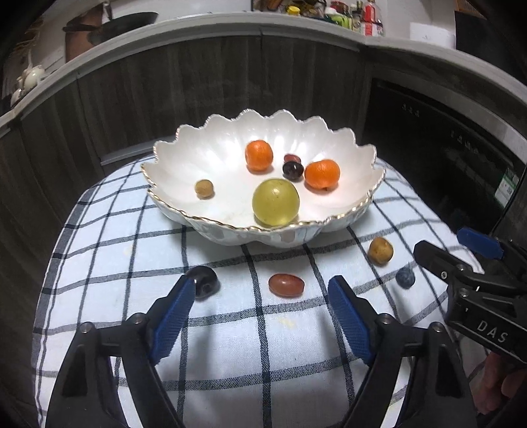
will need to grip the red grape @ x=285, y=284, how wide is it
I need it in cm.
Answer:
Looks like 2.0 cm.
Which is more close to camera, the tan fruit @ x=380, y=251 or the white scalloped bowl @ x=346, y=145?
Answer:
Looks like the tan fruit.
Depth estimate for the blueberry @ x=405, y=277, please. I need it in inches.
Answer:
Its depth is about 6.0 in.
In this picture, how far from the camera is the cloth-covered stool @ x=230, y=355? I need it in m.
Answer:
I'd estimate 0.125 m.
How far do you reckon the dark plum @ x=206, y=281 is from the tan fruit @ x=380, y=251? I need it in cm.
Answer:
roughly 15.9 cm
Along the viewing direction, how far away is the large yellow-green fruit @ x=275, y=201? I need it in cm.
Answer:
Somewhere near 18.5 cm.
